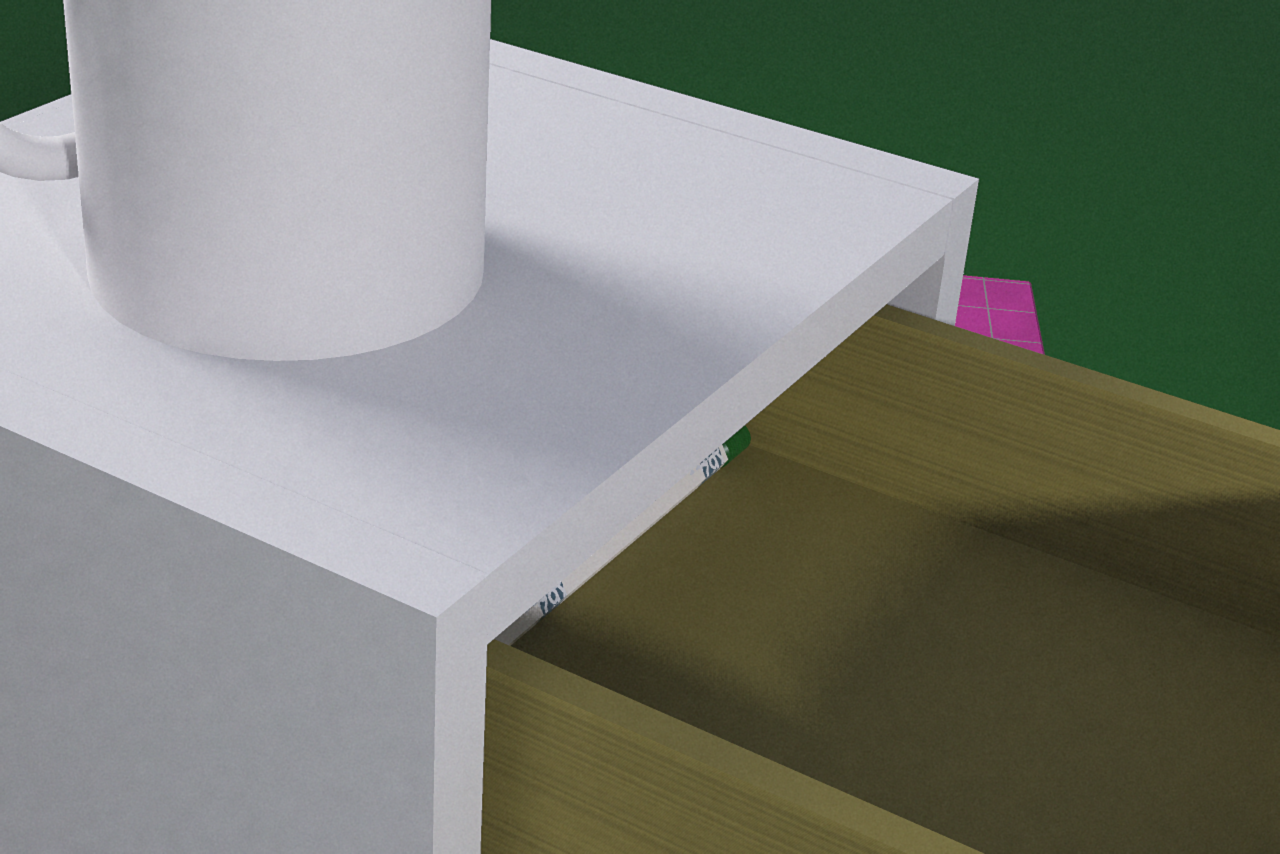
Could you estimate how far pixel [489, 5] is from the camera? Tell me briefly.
About 428 millimetres.
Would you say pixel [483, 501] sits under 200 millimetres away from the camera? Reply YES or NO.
NO
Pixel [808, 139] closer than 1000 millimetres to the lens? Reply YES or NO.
YES
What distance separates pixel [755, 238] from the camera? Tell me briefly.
Estimated at 491 millimetres.
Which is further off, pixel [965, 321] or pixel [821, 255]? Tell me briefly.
Pixel [965, 321], it's more distant.
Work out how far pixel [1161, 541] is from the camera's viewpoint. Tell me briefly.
Somewhere near 507 millimetres.
